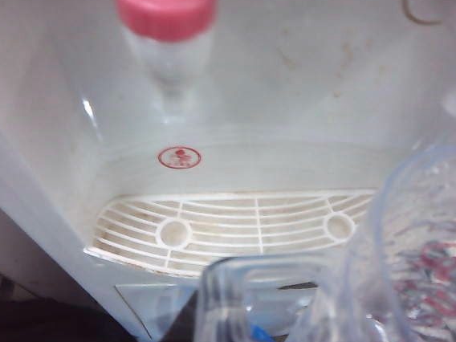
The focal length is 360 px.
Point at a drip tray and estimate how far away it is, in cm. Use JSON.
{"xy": [238, 231], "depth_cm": 25.8}
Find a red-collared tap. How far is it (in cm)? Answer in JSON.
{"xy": [165, 10], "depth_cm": 8.4}
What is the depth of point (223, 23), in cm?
14.5
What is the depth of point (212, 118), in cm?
19.5
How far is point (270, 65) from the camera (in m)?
0.17
